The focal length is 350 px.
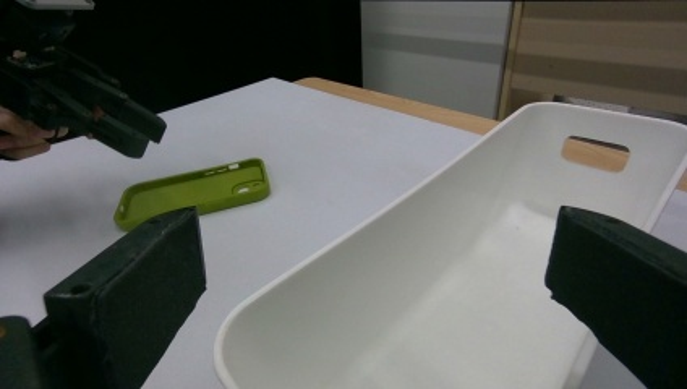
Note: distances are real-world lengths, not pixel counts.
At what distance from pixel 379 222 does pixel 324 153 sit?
27.2 cm

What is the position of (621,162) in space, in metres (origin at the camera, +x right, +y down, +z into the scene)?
(0.306, -0.034, 0.384)

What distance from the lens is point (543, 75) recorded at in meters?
1.329

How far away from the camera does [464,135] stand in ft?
1.437

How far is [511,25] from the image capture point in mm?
1316

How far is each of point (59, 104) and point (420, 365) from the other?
1.049 ft

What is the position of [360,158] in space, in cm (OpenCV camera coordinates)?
(2.1, -4.2, 41.5)

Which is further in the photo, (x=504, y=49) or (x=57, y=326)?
(x=504, y=49)

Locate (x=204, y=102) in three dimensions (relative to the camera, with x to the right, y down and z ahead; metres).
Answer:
(-0.256, -0.169, 0.652)

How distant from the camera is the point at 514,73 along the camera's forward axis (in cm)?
140.3

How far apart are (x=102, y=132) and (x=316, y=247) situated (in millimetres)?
199

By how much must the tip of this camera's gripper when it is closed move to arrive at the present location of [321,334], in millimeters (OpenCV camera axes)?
(-19, 61, 57)

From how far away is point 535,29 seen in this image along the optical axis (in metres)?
1.280

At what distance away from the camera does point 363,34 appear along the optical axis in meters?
1.774

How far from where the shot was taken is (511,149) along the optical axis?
0.864 feet

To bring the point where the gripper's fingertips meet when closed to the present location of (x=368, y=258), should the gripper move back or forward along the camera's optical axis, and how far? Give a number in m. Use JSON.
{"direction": "forward", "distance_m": 0.062}

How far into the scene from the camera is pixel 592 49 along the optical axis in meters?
1.182

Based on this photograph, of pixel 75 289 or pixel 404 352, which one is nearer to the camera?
pixel 75 289

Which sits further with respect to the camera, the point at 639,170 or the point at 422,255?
the point at 639,170

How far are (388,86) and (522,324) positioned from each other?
5.685ft

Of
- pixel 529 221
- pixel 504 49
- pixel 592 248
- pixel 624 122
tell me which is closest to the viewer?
pixel 592 248

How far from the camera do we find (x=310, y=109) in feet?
1.859

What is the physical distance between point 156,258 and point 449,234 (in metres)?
0.197

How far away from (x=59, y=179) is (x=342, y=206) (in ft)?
1.225

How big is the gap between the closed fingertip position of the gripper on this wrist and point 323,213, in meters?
0.220

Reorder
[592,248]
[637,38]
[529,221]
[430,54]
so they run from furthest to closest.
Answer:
1. [430,54]
2. [637,38]
3. [529,221]
4. [592,248]

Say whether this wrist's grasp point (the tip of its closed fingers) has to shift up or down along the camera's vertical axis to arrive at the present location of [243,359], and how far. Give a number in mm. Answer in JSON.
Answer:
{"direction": "down", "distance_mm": 56}
